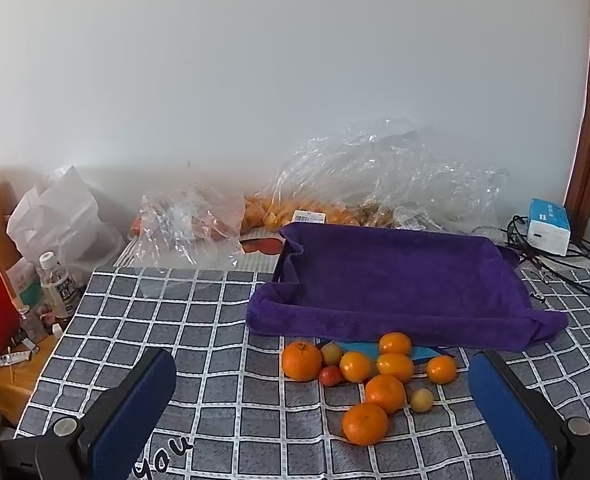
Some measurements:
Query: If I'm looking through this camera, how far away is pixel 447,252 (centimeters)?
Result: 53.1
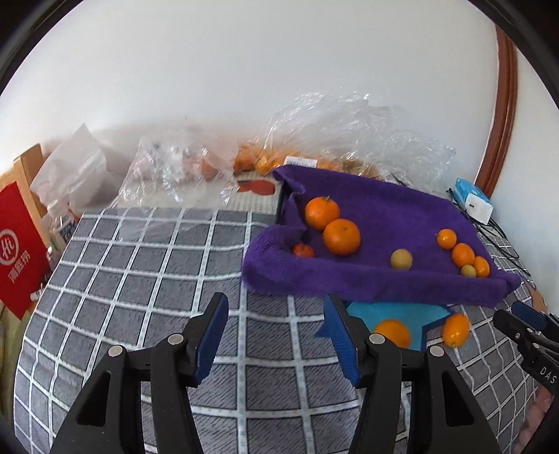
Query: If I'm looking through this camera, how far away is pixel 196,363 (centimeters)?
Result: 6.3
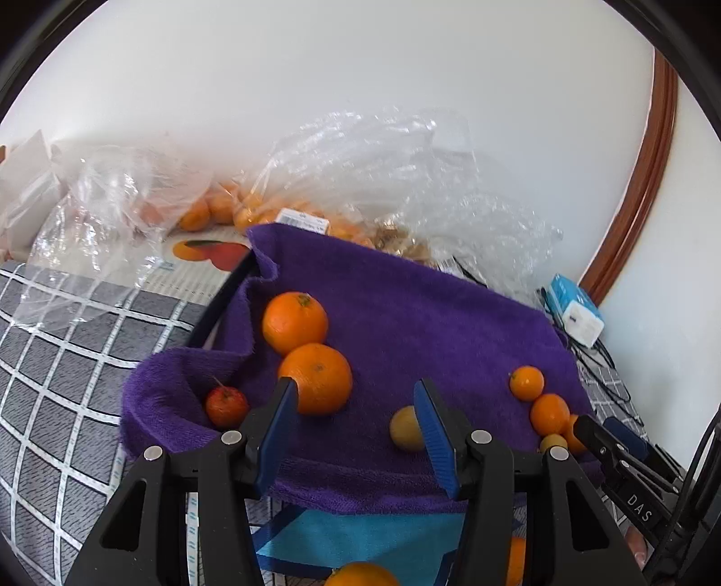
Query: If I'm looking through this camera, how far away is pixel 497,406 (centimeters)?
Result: 19.6
